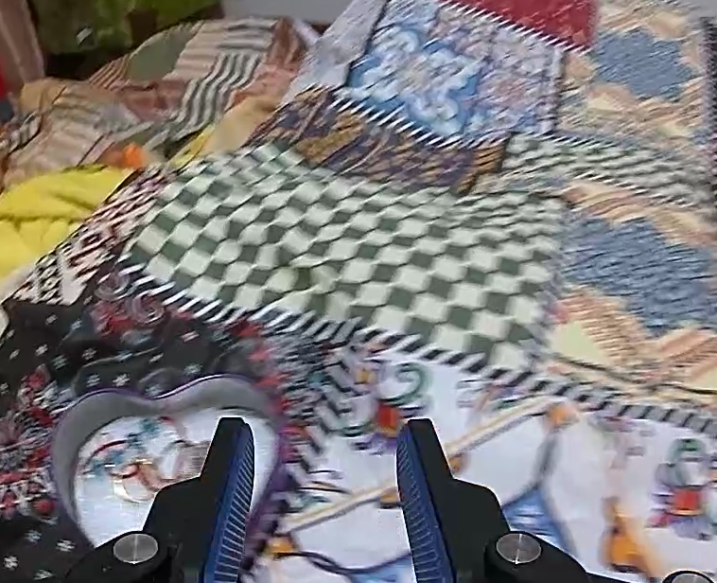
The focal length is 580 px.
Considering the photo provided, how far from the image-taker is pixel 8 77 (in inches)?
58.43

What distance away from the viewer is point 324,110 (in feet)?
1.751

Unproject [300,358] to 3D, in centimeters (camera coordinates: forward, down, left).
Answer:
(28.3, 3.2, 2.8)

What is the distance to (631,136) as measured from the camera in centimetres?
51.0

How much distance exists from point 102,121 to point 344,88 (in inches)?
18.34

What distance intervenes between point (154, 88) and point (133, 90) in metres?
0.041

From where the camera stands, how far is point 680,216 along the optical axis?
1.282ft

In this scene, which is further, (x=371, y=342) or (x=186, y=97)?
(x=186, y=97)

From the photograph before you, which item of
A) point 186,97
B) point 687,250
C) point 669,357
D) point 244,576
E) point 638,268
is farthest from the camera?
point 186,97

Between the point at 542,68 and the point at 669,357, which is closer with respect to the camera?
the point at 669,357

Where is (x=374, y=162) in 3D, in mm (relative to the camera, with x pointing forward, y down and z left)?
(487, -109, -14)

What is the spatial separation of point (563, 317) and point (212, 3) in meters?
1.713

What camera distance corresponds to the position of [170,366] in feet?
0.943

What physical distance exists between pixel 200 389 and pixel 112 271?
4.23 inches

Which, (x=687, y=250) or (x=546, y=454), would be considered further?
(x=687, y=250)

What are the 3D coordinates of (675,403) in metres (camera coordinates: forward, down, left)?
(0.231, 0.049, -0.143)

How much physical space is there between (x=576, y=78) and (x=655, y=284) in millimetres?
352

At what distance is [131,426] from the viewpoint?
238 mm

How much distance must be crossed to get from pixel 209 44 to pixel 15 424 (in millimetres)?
949

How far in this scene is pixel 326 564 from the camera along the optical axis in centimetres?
21.8

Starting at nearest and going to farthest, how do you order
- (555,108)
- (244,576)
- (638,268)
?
(244,576) < (638,268) < (555,108)

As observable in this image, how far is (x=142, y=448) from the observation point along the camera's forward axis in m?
0.231

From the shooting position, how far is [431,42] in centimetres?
57.9
